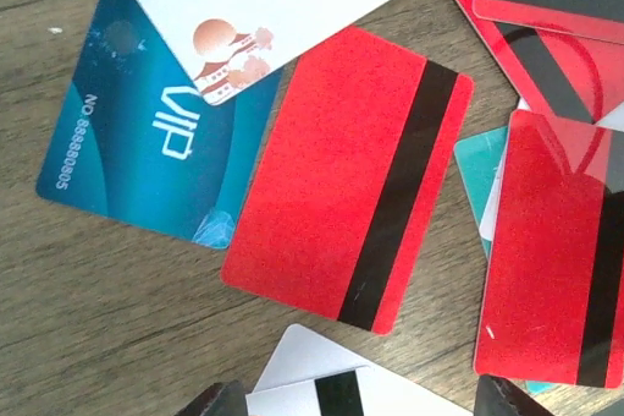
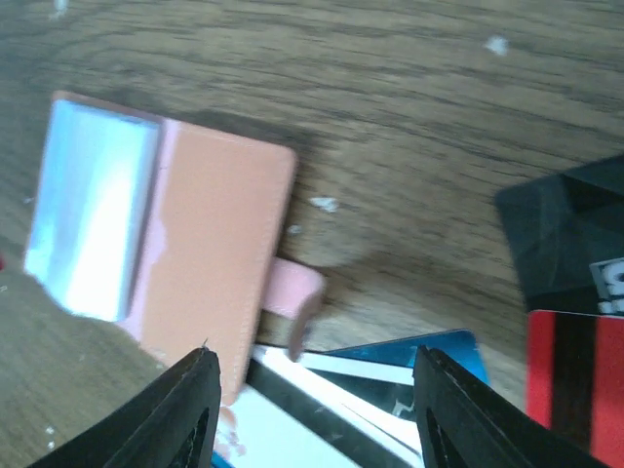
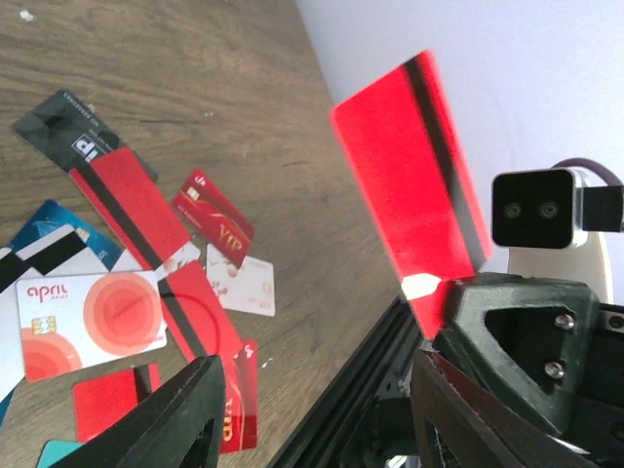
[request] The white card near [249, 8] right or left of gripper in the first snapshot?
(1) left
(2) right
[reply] (1)
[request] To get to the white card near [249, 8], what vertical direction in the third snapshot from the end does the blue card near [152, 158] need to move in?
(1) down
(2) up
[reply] (2)
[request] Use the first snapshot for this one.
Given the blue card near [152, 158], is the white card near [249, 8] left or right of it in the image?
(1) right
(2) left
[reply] (1)
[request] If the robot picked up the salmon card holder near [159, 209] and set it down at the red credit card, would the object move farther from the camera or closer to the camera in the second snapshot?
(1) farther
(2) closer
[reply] (2)
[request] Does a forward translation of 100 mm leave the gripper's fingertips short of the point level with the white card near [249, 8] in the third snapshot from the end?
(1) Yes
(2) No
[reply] (2)
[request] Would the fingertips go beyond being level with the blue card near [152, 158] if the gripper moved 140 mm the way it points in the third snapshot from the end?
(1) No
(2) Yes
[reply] (2)
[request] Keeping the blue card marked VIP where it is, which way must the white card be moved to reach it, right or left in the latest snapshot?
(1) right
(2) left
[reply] (2)
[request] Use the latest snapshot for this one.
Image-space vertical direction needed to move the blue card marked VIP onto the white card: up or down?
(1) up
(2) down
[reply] (2)
